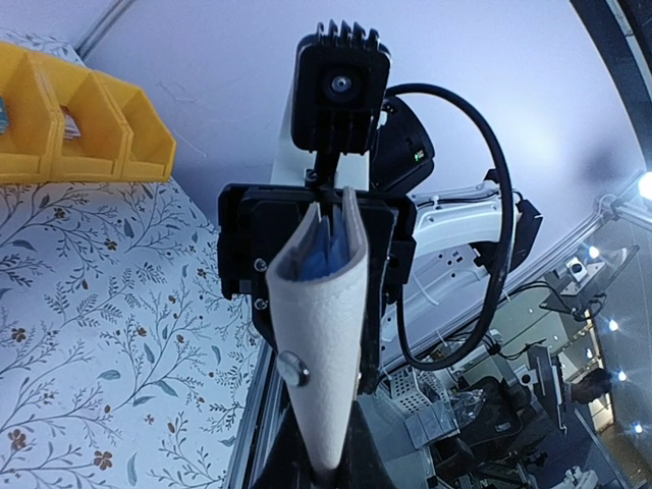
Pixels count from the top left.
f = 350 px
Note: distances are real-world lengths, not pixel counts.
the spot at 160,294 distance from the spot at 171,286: 3 cm
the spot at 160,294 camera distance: 40 cm
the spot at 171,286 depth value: 43 cm
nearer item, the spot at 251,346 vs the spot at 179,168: the spot at 251,346
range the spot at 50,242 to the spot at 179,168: 41 cm
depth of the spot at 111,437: 22 cm
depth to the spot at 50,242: 28 cm
